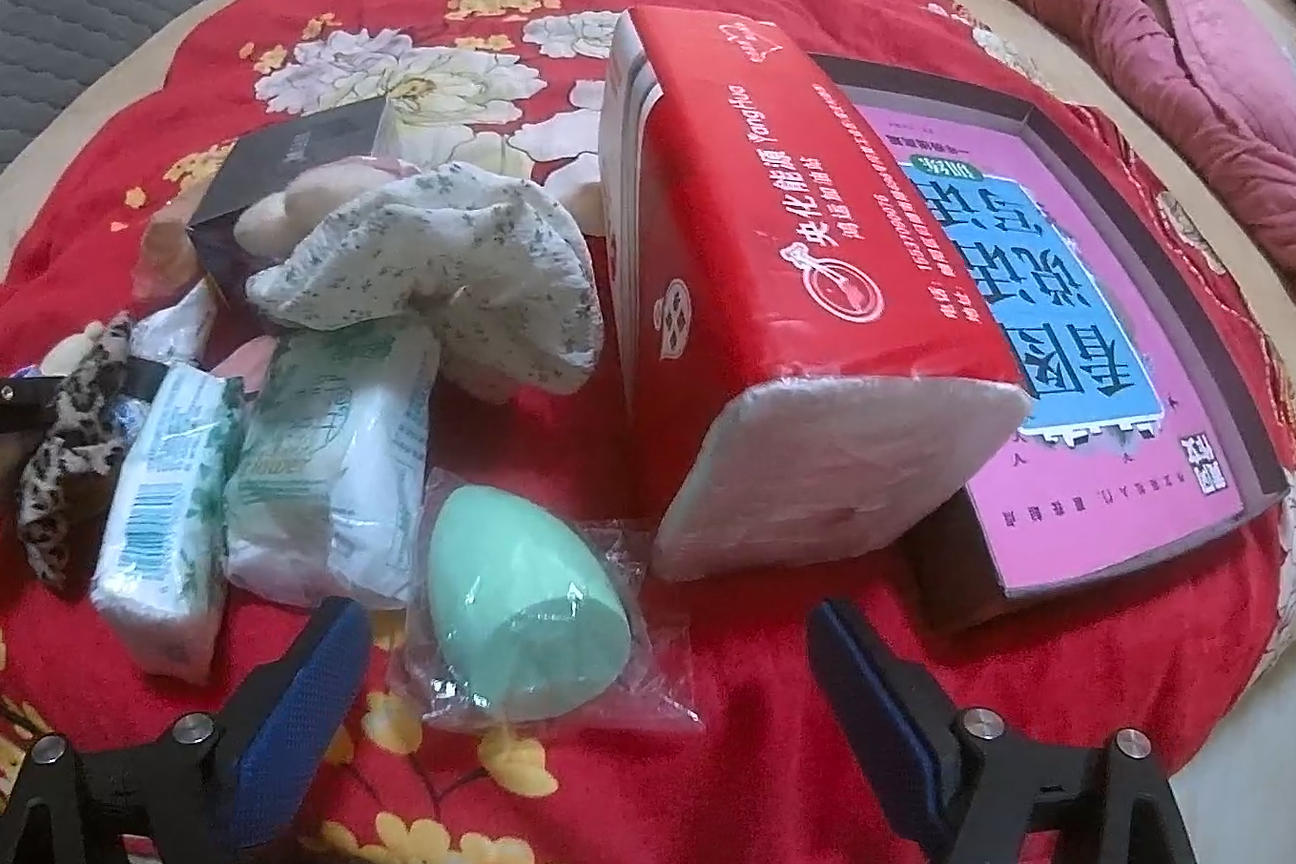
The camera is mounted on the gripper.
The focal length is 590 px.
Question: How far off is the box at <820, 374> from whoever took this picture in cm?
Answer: The range from the camera to the box at <820, 374> is 8.8 cm.

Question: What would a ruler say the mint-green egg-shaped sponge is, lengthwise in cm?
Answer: From one end to the other, the mint-green egg-shaped sponge is roughly 5.6 cm.

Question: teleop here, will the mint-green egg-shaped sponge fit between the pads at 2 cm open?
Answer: no

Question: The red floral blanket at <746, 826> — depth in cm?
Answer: Looking through the camera, the red floral blanket is about 12.3 cm away.

